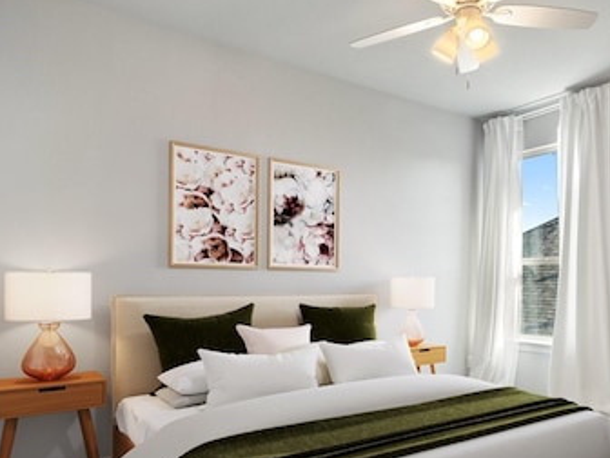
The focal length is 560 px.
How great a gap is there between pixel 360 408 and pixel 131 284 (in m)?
1.80

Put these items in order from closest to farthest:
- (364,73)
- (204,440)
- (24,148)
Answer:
(204,440), (24,148), (364,73)

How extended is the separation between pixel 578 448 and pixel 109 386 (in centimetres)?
271

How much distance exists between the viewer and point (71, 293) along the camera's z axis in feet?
10.0

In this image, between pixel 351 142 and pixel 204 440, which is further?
pixel 351 142

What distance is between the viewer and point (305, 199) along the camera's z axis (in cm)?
438

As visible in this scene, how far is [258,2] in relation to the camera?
3497 millimetres

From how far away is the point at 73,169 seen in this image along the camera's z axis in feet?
11.7

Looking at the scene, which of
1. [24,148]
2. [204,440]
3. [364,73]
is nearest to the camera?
[204,440]

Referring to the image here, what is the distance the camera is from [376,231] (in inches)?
188

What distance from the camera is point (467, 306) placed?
5.28 meters

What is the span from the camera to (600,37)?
11.6 ft

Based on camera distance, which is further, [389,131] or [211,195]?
[389,131]

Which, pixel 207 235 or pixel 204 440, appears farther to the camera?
pixel 207 235

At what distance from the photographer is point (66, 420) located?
3.43m

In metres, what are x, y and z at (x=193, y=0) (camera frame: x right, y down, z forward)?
(-0.62, -1.31, 3.55)

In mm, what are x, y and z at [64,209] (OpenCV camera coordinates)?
(-1366, -90, 3529)

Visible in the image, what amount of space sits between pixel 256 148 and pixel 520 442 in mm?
2797

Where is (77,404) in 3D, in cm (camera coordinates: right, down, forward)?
(-118, 93, 307)

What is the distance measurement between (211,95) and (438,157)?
2.19 m

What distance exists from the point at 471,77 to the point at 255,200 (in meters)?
1.97

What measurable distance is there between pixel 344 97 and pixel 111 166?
1916 mm

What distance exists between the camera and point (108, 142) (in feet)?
12.1
